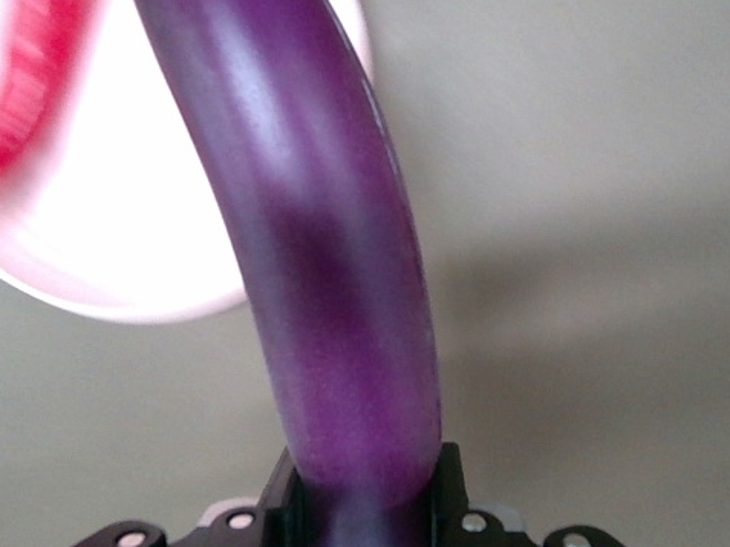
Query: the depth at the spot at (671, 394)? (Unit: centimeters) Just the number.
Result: 26.2
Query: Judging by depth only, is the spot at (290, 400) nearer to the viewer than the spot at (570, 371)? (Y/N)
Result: Y
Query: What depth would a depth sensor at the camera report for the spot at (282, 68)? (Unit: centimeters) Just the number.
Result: 10.0
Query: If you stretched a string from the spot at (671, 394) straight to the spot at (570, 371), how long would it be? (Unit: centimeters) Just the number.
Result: 4.7
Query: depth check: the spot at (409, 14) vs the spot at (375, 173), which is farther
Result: spot at (409, 14)
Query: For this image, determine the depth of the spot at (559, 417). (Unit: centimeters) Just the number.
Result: 26.9
